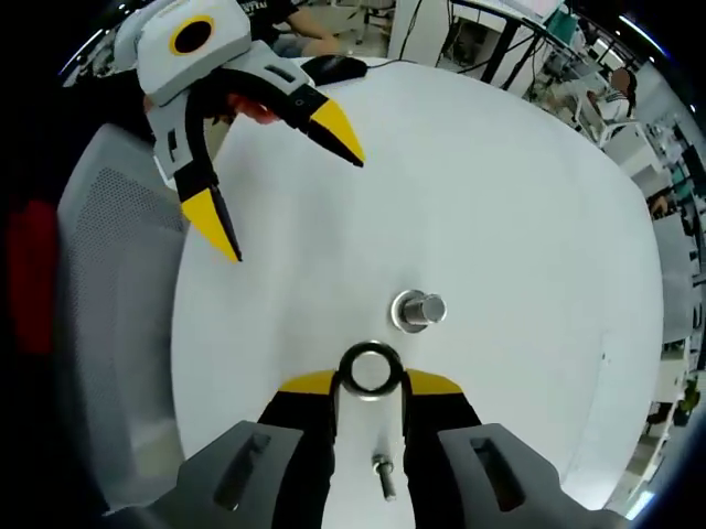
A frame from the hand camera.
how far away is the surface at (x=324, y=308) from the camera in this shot ~195 mm
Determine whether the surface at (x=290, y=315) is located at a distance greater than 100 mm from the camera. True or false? true
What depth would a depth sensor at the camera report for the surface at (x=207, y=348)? ~180 mm
